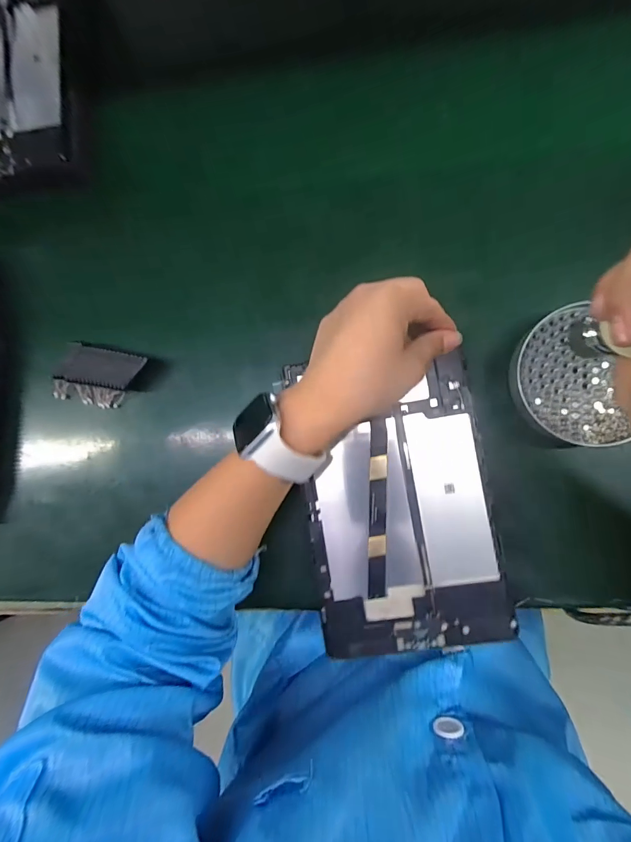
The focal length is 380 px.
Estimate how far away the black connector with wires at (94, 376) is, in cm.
36.0
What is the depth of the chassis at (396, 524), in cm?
30.6
